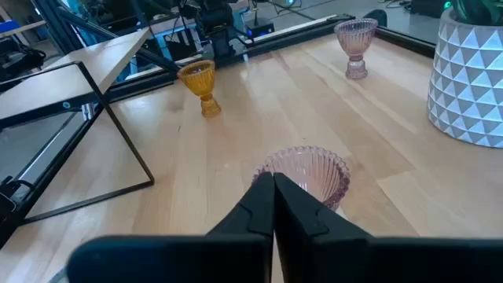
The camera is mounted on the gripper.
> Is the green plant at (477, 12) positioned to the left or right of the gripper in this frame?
right
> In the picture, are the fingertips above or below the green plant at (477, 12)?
below
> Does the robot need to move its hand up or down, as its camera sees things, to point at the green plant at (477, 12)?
up
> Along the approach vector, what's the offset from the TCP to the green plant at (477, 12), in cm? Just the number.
16.3
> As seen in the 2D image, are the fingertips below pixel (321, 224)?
no
